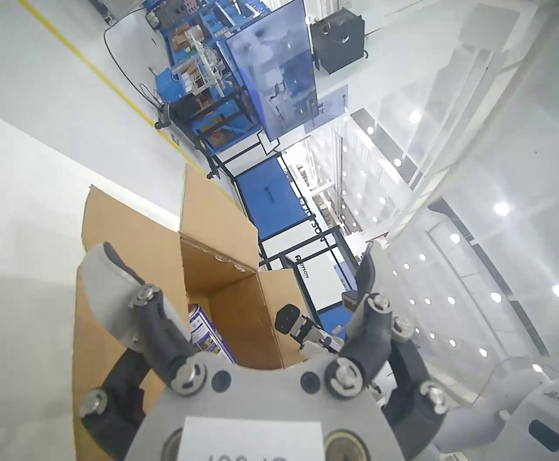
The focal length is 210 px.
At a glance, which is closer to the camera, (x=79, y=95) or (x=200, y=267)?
(x=200, y=267)

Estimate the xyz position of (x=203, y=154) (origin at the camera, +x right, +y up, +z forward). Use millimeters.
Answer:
(-956, 1183, 3092)

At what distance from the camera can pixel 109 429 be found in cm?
6.1

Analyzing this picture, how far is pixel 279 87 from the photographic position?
7.836 feet

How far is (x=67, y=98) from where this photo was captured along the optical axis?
1.173m

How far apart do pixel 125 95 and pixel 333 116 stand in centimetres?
317.4

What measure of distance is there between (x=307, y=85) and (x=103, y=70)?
2.114m

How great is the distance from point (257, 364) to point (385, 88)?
179.58 inches

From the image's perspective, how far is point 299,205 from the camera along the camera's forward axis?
3.461 metres

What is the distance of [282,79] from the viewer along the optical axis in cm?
231.8

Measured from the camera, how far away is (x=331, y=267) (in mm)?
3092

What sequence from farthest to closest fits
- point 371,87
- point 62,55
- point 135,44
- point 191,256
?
point 371,87
point 135,44
point 62,55
point 191,256

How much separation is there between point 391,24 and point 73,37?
4.063 m

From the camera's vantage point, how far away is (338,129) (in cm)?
568.7

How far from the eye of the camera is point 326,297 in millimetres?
2992

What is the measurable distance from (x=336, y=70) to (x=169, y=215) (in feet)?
12.329

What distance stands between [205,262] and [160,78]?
3379mm

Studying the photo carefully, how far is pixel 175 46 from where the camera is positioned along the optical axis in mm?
3571

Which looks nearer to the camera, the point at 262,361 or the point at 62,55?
the point at 262,361

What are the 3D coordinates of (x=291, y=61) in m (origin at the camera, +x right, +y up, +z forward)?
(0.255, 1.860, 2.173)

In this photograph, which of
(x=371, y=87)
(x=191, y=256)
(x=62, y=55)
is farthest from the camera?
(x=371, y=87)

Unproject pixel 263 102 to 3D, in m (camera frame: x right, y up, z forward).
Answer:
(-0.046, 1.587, 2.486)

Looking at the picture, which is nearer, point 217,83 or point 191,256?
point 191,256
